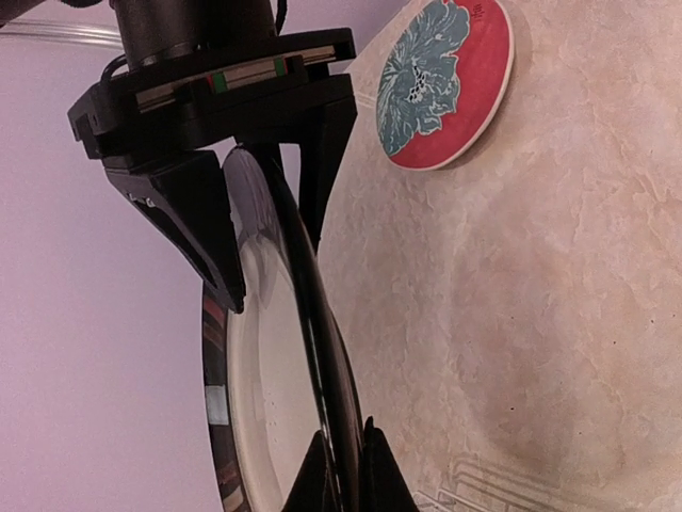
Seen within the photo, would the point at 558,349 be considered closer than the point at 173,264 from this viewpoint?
Yes

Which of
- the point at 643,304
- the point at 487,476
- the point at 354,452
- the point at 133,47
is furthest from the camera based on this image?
the point at 487,476

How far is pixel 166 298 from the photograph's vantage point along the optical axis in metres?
0.51

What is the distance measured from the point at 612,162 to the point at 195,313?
53.9cm

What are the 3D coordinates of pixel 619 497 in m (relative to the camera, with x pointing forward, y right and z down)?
(0.167, 0.186, 0.162)

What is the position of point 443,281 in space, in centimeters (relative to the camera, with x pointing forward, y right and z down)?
(35.7, 9.9, 2.4)

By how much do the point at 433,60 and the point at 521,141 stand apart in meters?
0.16

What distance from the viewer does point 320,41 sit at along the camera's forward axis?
0.12 m

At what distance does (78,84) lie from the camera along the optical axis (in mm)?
493

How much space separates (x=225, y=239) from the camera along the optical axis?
132 millimetres

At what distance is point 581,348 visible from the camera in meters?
0.22

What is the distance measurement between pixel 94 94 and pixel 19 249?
1.700 feet

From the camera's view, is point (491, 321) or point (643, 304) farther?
point (491, 321)

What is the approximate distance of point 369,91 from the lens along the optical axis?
20.60 inches

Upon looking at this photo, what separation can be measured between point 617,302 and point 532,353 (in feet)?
0.26

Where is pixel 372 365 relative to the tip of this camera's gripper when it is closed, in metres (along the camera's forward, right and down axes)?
(0.351, 0.035, 0.081)

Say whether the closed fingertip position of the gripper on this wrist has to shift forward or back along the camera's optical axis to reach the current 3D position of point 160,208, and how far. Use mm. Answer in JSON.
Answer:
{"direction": "forward", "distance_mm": 22}

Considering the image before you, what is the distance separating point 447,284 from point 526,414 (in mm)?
145

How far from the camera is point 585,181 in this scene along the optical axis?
231 mm

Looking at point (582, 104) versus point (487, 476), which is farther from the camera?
point (487, 476)

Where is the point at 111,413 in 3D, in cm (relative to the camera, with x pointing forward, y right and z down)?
(43.0, -32.5, 22.0)

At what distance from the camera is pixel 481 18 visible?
0.31 meters

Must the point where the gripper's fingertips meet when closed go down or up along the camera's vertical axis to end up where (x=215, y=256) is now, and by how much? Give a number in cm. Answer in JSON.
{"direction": "up", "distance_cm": 5.1}

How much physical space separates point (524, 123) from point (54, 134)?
2.133 ft

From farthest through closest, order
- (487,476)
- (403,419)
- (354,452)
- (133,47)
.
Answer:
(403,419)
(487,476)
(133,47)
(354,452)

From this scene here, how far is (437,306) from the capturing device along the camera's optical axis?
361 mm

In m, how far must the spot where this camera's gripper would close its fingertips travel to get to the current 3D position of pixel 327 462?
0.02
